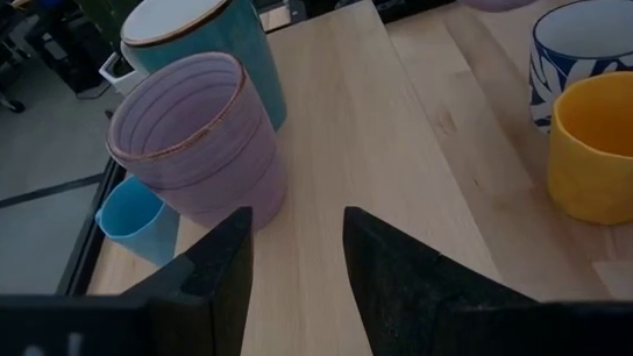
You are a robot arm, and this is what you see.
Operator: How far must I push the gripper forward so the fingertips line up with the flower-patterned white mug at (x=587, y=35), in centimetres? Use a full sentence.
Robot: Along the gripper's pointing direction, the flower-patterned white mug at (x=587, y=35) lies ahead of the fingertips by 24.2 centimetres.
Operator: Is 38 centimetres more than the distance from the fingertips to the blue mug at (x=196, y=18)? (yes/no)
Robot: Yes.
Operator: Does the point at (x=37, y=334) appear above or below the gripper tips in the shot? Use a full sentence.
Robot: In the shot, the point at (x=37, y=334) is below the gripper tips.
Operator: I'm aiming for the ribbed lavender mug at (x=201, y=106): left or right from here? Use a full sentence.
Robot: Relative to the end effector, the ribbed lavender mug at (x=201, y=106) falls on the left.
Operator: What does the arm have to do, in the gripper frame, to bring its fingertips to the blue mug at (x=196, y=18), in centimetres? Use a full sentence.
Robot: It's 5.5 centimetres left, 6.0 centimetres up and 14.6 centimetres forward in the gripper's frame.
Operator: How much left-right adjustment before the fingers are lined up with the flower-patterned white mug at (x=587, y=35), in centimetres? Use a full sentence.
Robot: The lateral move that lines the hand up with the flower-patterned white mug at (x=587, y=35) is 26.1 centimetres right.
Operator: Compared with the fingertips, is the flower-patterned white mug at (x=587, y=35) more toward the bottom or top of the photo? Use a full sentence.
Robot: The flower-patterned white mug at (x=587, y=35) is closer to the top edge than the fingertips.
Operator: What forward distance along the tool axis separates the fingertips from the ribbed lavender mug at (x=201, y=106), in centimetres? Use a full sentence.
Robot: The approach-axis offset between the TCP and the ribbed lavender mug at (x=201, y=106) is 14.1 centimetres.
